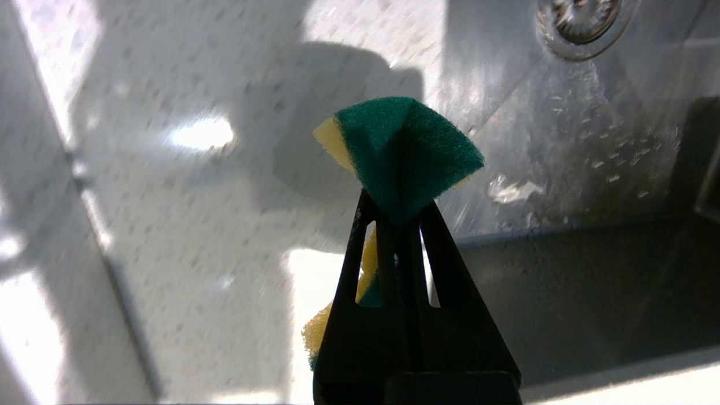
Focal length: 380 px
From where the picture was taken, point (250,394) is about 20.8 centimetres away.
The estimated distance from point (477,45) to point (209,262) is 34.9 centimetres.
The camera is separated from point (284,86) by 15.4 centimetres.
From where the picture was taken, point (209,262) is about 17.5 centimetres away.
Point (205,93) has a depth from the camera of 14.8 centimetres.
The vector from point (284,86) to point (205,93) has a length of 3.1 centimetres.
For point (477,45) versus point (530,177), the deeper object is point (530,177).
